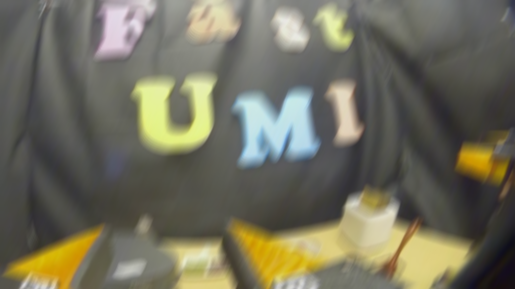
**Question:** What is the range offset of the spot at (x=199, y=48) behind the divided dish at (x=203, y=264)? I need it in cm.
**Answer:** 36.5 centimetres

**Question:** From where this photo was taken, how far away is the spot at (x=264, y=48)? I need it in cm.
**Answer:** 117.0 centimetres

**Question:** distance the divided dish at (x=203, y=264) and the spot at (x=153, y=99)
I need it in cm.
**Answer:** 79.1 centimetres

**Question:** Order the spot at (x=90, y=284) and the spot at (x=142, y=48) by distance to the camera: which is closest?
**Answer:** the spot at (x=90, y=284)

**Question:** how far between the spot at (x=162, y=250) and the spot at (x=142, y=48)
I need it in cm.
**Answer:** 101.4 centimetres

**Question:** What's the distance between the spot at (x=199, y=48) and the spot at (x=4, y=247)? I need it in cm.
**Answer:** 140.2 centimetres

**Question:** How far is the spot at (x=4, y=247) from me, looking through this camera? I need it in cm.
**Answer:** 50.2 centimetres

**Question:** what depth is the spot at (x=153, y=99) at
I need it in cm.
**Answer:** 96.7 centimetres

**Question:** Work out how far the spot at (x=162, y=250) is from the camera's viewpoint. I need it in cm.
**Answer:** 44.5 centimetres

